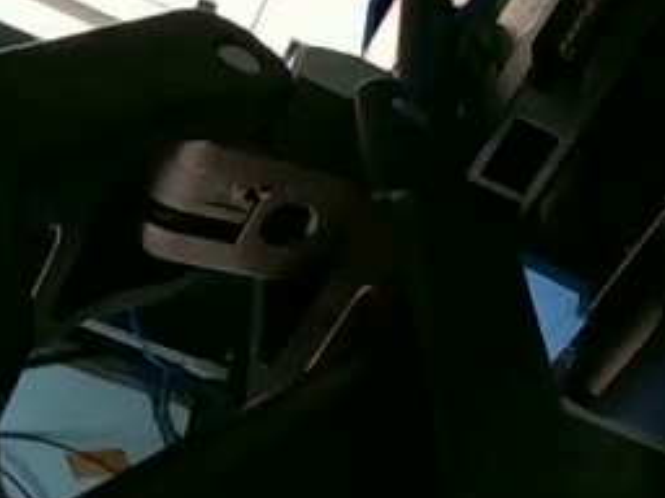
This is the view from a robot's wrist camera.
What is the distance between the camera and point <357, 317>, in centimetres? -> 9.8 cm.
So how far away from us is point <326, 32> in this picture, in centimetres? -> 41.8 cm.
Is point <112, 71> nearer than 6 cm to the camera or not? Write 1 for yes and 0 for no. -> 0
